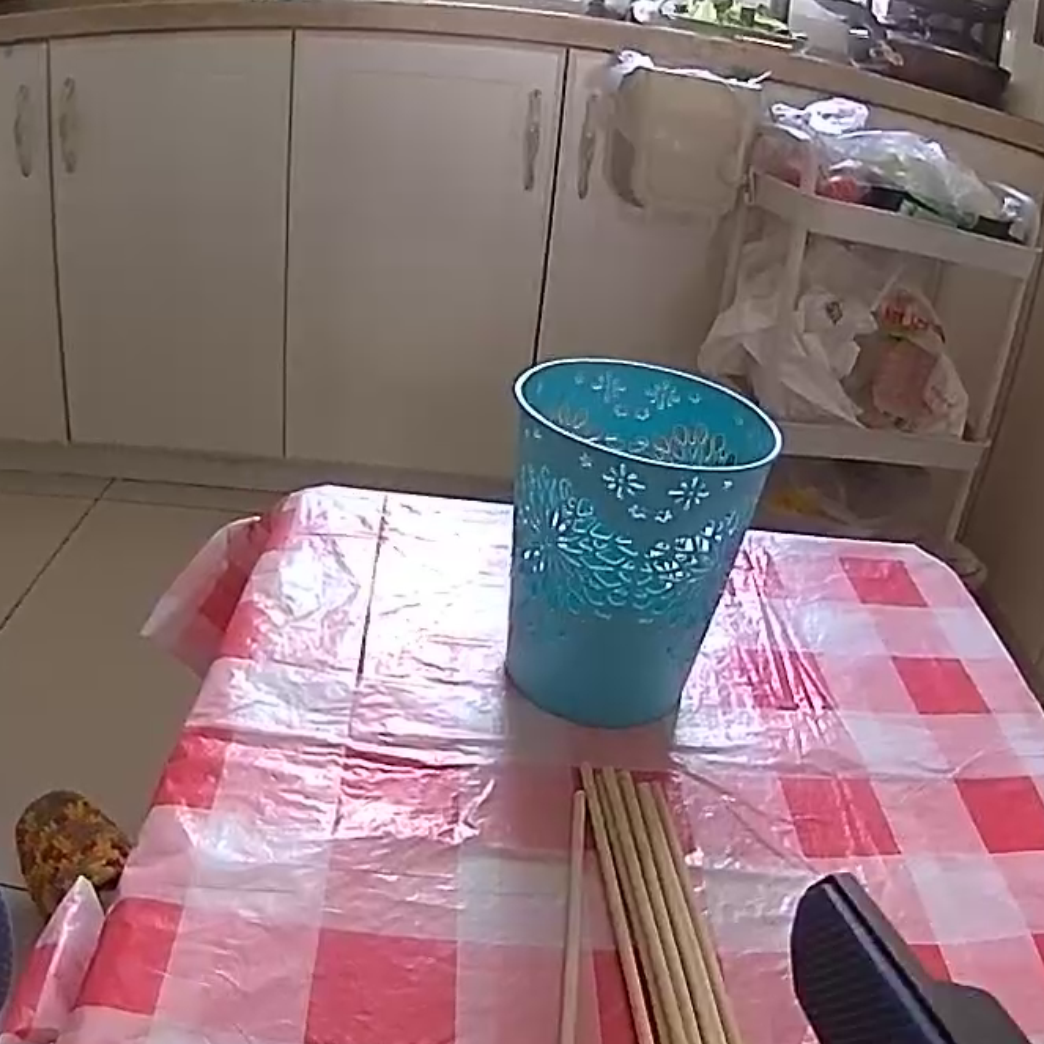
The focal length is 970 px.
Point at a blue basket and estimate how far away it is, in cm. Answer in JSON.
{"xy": [643, 465], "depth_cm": 40.7}
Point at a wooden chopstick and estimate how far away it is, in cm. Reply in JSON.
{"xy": [573, 934], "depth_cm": 38.9}
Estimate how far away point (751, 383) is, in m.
1.125
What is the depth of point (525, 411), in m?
0.445
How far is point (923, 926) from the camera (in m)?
0.393
